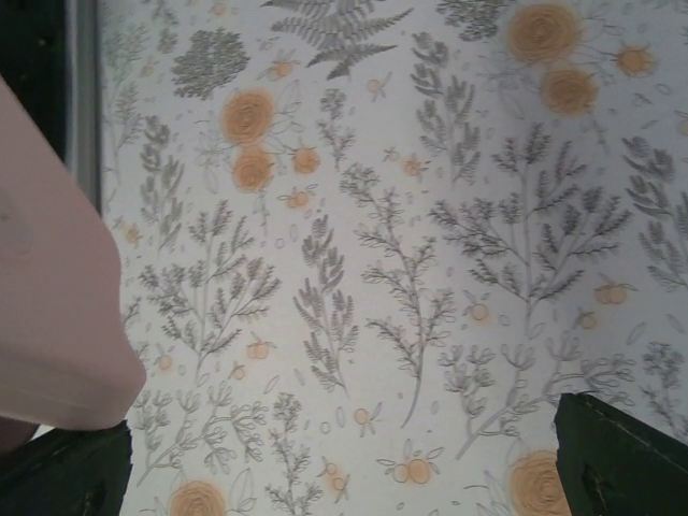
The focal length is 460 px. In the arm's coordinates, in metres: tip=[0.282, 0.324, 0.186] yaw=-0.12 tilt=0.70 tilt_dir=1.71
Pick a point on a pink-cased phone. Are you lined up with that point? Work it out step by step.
Pink-cased phone: pixel (3, 344)
Going straight down, the gripper lands at: (415, 391)
Gap right in the image ≈ -0.056 m
Gap up in the image ≈ 0.015 m
Image right, in the arm's axes = (cos(yaw), sin(yaw)) = (cos(-0.12), sin(-0.12)) = (0.993, -0.120)
Image up, in the arm's axes = (-sin(yaw), cos(yaw)) = (0.120, 0.993)
Move = gap right × image right + gap up × image up = -0.056 × (0.993, -0.120) + 0.015 × (0.120, 0.993) = (-0.054, 0.022) m
New position = tip + move = (0.282, 0.324) + (-0.054, 0.022) = (0.228, 0.346) m
Length of the move = √((-0.054)² + 0.022²) = 0.058 m
Lined up (within 0.02 m)? 0.058 ≥ 0.02, so no
